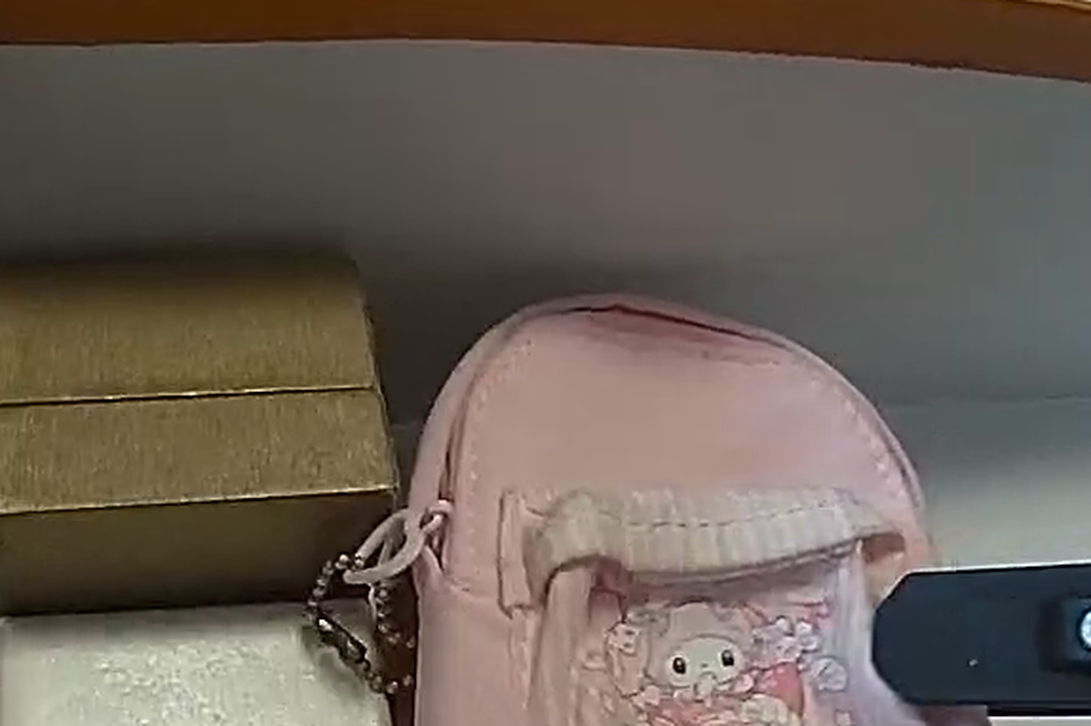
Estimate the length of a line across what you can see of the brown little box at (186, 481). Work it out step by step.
Actual size ≈ 5.0 cm
Endpoints: (179, 261), (191, 604)
Size in the image = √((191 - 179)² + (604 - 261)²) = 343 px
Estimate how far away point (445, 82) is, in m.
0.192
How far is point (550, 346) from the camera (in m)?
0.222
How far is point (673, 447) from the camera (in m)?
0.213
